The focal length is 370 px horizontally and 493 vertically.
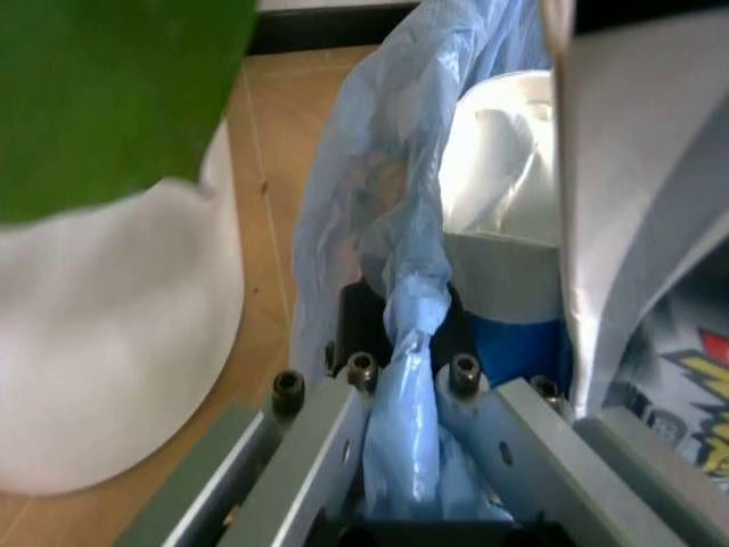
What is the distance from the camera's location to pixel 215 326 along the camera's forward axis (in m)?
0.412

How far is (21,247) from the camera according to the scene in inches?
7.70

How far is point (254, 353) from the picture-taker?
46.0 centimetres

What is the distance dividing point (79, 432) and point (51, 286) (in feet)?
0.489

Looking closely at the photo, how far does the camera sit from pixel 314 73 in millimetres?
691

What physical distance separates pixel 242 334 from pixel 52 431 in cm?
20.1

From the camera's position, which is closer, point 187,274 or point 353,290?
point 353,290

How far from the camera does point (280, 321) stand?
0.482 metres

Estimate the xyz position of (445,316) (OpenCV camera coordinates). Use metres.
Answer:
(0.025, 0.009, 0.110)

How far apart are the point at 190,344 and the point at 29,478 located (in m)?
0.157

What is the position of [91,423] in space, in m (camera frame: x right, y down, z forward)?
(-0.234, 0.096, 0.318)

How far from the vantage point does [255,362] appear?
0.456m

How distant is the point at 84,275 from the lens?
0.768 feet

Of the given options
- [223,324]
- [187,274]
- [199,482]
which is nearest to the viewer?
[199,482]

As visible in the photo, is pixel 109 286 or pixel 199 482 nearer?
pixel 199 482

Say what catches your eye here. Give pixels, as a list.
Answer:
- blue bag (404, 342)

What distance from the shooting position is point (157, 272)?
29.9 centimetres

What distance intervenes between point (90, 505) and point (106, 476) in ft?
0.082
